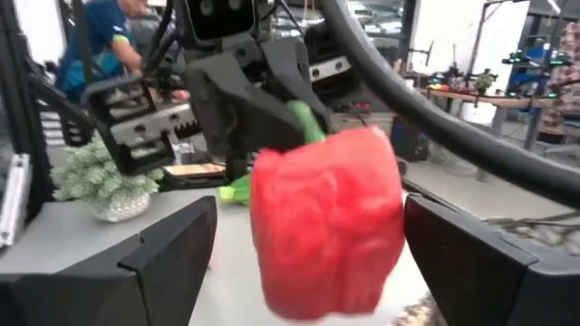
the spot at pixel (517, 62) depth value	304.3 centimeters
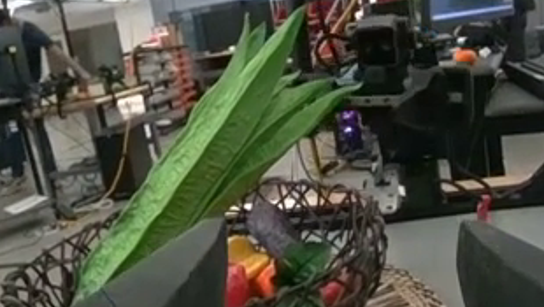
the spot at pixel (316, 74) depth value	56.6 centimeters
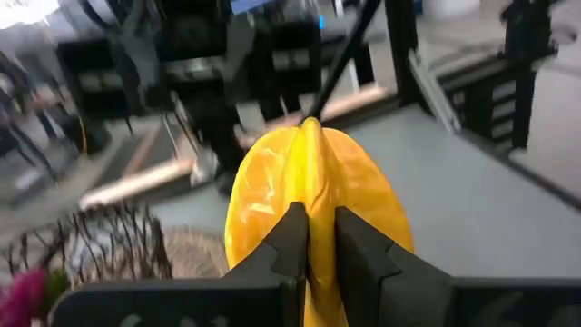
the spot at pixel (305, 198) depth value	9.8 centimeters
